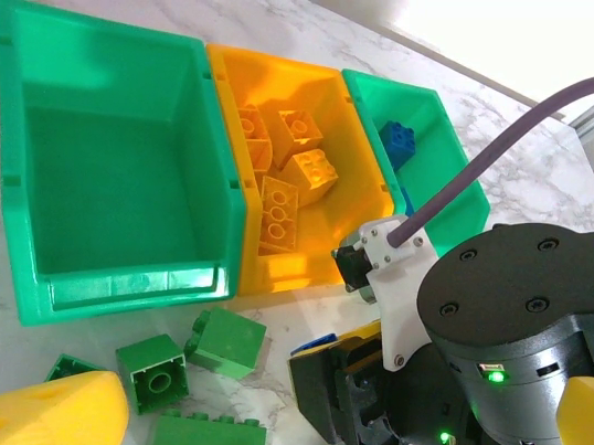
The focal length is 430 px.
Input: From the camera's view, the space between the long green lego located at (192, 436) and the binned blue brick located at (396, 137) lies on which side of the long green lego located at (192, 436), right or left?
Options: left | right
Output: right
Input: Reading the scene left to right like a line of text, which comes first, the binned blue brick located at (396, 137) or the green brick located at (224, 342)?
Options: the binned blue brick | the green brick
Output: the green brick
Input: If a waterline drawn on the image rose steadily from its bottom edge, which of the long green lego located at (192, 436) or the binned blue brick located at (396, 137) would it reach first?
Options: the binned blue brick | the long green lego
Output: the long green lego
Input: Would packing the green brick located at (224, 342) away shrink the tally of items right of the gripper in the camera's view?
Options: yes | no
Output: no
